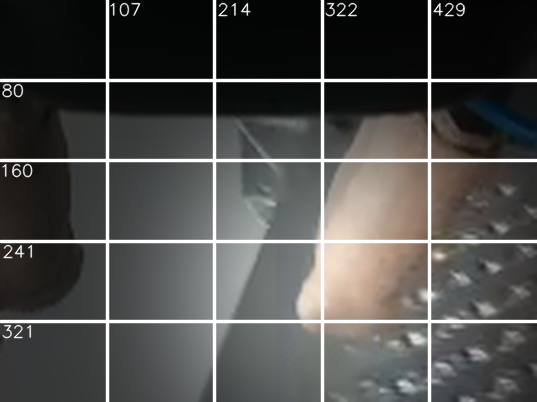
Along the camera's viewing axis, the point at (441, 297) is 0.36 m out.
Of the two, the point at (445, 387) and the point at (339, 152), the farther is the point at (339, 152).
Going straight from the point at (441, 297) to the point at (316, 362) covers 0.05 m.
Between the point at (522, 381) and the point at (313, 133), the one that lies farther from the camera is the point at (313, 133).
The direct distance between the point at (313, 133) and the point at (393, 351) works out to 0.11 m.
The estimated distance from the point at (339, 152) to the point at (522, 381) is 0.12 m.
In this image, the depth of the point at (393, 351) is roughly 0.35 m.
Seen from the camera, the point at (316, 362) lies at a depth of 0.34 m.
